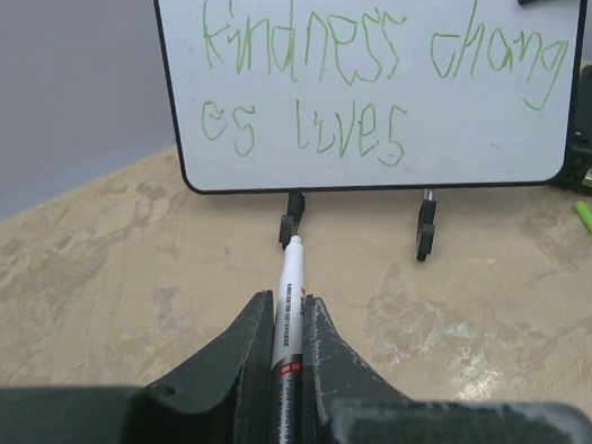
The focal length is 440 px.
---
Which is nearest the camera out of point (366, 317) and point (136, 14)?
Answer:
point (366, 317)
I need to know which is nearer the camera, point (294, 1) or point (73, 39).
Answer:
point (294, 1)
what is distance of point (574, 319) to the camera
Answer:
approx. 40.1 cm
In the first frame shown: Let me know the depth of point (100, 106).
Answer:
approx. 60.8 cm
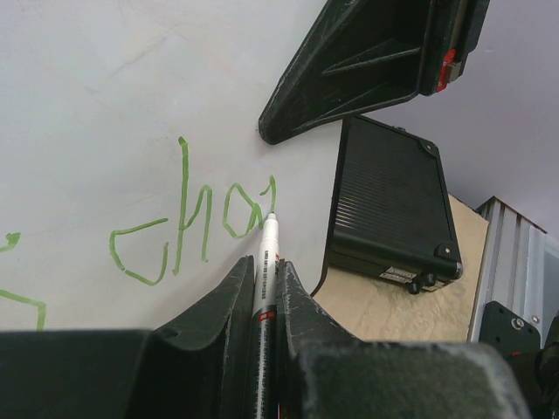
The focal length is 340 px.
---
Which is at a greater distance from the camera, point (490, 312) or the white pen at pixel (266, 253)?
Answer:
point (490, 312)
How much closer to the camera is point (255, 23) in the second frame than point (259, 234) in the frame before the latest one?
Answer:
39.5 cm
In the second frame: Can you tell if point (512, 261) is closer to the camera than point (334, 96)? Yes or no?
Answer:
no
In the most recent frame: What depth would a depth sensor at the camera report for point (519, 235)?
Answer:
approx. 51.2 cm
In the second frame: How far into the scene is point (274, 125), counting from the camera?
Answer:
approx. 14.9 cm
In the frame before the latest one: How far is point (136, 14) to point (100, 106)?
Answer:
approx. 13.1 cm
